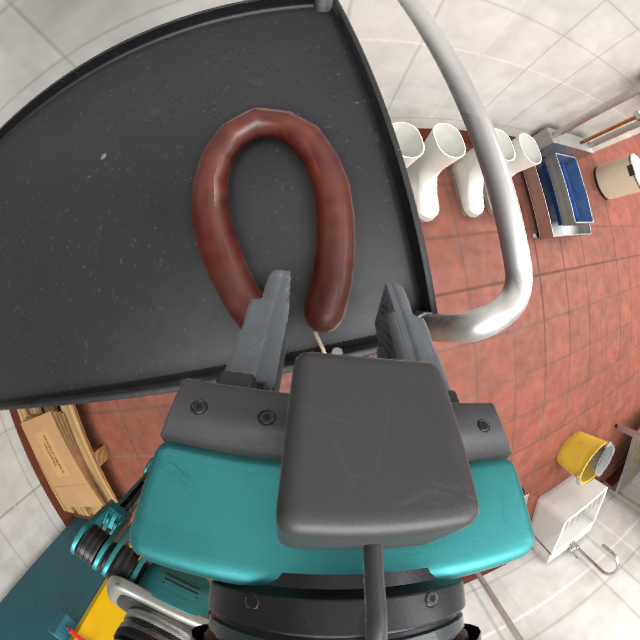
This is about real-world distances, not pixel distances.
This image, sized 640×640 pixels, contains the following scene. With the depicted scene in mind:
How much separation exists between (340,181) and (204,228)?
11.0 centimetres

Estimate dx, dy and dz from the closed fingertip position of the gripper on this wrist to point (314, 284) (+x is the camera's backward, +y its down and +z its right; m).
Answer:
(-0.053, -0.014, -0.012)

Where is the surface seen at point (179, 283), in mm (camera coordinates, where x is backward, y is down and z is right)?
(-235, -33, -126)

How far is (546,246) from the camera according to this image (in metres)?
1.138

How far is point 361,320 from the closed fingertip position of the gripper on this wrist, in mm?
95

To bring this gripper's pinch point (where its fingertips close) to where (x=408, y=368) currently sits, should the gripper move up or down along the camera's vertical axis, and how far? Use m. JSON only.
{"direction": "down", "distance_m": 0.022}

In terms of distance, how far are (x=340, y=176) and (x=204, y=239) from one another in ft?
0.379

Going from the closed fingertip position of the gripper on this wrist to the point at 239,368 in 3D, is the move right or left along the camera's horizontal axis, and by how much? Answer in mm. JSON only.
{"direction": "left", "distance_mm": 35}

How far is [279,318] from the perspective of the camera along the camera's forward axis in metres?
0.115

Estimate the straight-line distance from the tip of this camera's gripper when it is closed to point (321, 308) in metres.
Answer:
0.048

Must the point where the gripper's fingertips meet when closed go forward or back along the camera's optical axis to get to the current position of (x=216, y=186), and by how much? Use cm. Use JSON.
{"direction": "forward", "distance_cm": 4.3}

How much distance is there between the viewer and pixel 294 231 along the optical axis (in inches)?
9.34

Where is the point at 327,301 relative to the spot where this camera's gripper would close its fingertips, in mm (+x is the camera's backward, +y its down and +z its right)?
(-47, -1, -3)

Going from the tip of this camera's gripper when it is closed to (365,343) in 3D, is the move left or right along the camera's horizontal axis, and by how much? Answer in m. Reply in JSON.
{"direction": "right", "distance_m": 0.031}

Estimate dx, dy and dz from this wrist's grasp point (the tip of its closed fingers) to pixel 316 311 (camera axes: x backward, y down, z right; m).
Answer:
(-0.048, 0.006, -0.011)

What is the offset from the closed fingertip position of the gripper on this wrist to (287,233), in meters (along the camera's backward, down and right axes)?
(-0.079, -0.062, -0.036)

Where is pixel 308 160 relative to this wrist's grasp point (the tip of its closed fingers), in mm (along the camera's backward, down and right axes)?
(-49, -117, -18)

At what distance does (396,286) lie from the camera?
0.481 ft

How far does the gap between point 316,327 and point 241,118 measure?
0.188 meters

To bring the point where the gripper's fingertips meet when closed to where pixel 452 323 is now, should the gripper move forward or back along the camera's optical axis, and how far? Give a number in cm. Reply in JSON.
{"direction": "forward", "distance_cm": 2.6}
